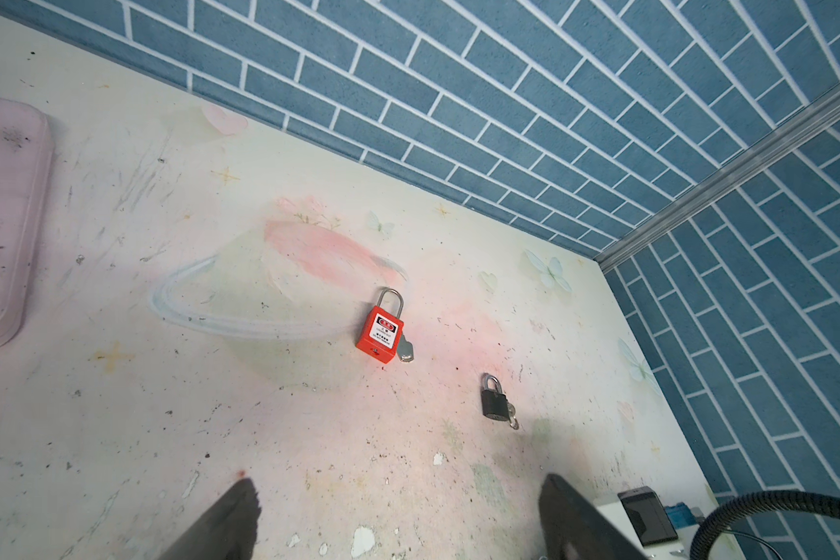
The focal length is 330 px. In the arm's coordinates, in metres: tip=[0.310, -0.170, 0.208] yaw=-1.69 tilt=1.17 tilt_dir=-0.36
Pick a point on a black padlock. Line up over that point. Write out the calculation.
Black padlock: pixel (495, 402)
Spot straight below the gripper: (249, 536)
Gap right in the picture ≈ 0.243 m
Gap up in the picture ≈ 0.126 m
Picture right, in the arm's axes = (cos(yaw), sin(yaw)) = (cos(-1.69), sin(-1.69)) = (-0.119, -0.993)
Picture up, in the arm's axes = (-sin(yaw), cos(yaw)) = (0.993, -0.119)
Move = gap right · picture right + gap up · picture up = 0.243 · (-0.119, -0.993) + 0.126 · (0.993, -0.119) = (0.096, -0.256) m
Goal = tip + move = (0.310, -0.170) + (0.096, -0.256) = (0.406, -0.426) m
Distance to move = √(0.096² + (-0.256)²) = 0.273 m
Already lined up (within 0.02 m)? 0.273 ≥ 0.02, so no
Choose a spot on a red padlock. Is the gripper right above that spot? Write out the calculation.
Red padlock: pixel (379, 333)
Spot straight below the gripper: (249, 536)
Gap right in the picture ≈ 0.085 m
Gap up in the picture ≈ 0.165 m
Picture right, in the arm's axes = (cos(yaw), sin(yaw)) = (cos(-1.69), sin(-1.69)) = (-0.119, -0.993)
Picture up, in the arm's axes = (-sin(yaw), cos(yaw)) = (0.993, -0.119)
Move = gap right · picture right + gap up · picture up = 0.085 · (-0.119, -0.993) + 0.165 · (0.993, -0.119) = (0.154, -0.104) m
Goal = tip + move = (0.310, -0.170) + (0.154, -0.104) = (0.464, -0.274) m
Distance to move = √(0.154² + (-0.104)²) = 0.186 m
Lined up (within 0.02 m)? 0.186 ≥ 0.02, so no
